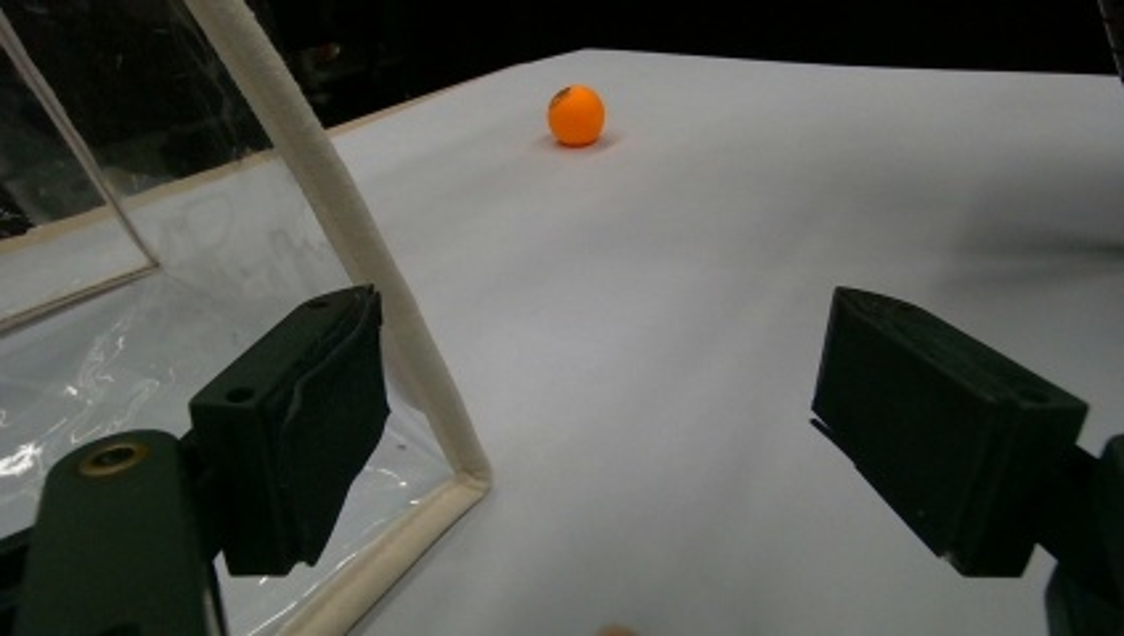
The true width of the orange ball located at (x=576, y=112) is 0.04 m.
